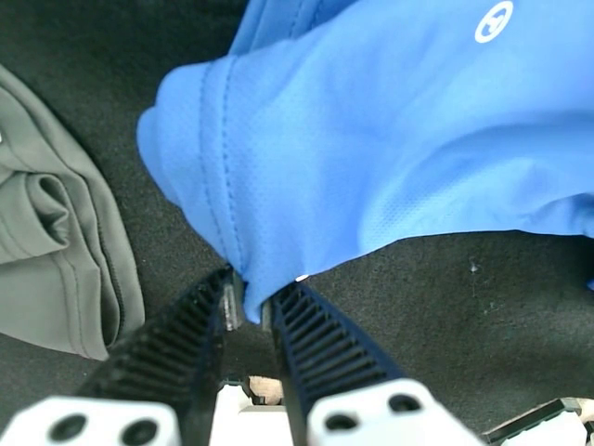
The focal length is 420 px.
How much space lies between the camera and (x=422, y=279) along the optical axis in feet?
0.648

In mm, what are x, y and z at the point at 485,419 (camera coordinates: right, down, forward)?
(112, 114, 239)

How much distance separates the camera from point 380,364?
0.090 m

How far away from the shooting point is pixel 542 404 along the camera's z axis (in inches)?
9.07

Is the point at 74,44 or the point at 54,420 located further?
the point at 74,44

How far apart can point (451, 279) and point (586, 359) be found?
90 millimetres

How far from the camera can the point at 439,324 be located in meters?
0.208

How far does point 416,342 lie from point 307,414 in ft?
0.489

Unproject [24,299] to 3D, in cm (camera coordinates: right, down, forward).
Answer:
(-12.0, 3.7, 19.4)

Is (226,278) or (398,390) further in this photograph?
(226,278)

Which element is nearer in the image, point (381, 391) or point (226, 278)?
point (381, 391)

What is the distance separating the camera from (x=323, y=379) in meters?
0.087

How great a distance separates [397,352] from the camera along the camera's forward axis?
21.7 cm

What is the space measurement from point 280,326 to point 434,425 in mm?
44

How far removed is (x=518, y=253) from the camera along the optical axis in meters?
0.190

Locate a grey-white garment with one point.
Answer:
(56, 242)

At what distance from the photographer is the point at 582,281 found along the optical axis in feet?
0.643

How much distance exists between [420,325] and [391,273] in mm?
35
